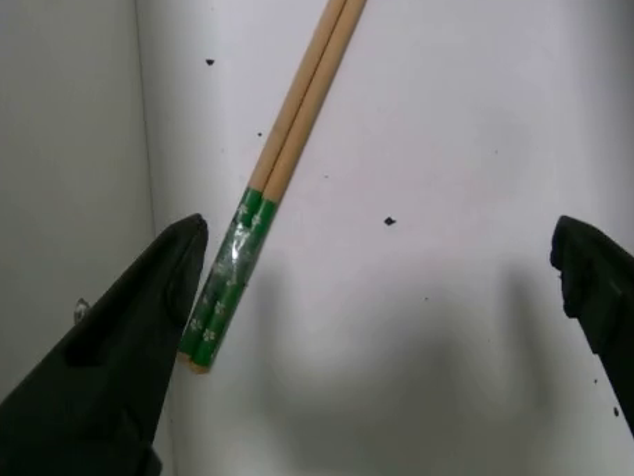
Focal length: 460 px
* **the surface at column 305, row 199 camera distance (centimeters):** 19
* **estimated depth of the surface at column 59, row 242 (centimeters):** 13
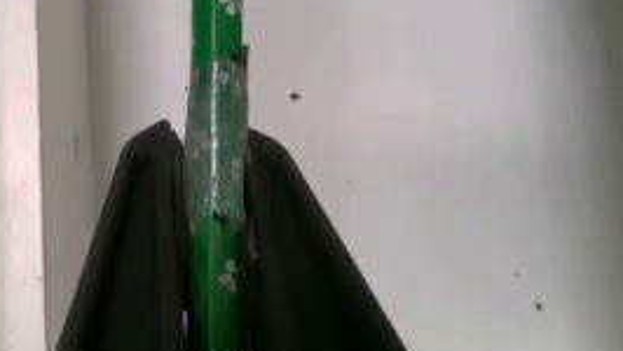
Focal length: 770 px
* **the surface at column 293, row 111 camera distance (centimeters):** 34
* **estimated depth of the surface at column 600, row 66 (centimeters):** 36
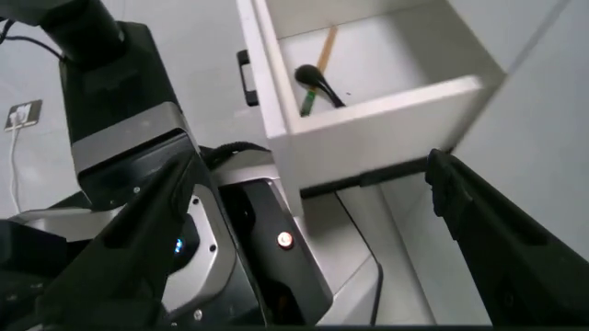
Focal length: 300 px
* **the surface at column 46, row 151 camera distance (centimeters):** 106
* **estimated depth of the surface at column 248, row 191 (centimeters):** 58
